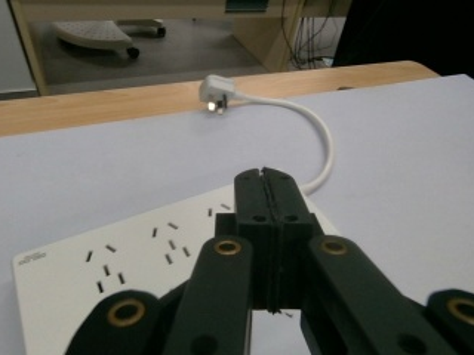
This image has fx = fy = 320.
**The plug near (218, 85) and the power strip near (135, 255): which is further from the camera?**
Checking the plug near (218, 85) against the power strip near (135, 255), the farther from the camera turns out to be the plug.

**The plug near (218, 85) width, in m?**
Edge to edge, the plug near (218, 85) spans 0.039 m.

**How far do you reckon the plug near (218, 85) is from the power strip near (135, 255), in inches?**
The plug near (218, 85) and the power strip near (135, 255) are 8.8 in apart.

